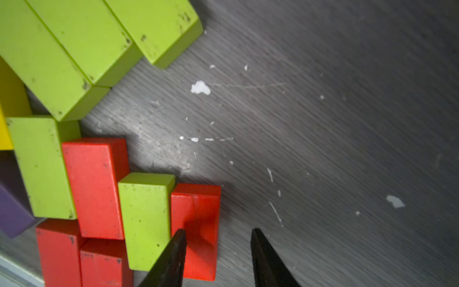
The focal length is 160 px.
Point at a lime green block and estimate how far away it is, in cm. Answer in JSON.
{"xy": [146, 218], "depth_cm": 9.6}
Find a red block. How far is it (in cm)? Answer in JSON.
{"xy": [199, 211], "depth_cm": 9.3}
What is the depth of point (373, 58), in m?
0.079
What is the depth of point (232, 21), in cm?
8.0
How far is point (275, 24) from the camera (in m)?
0.079
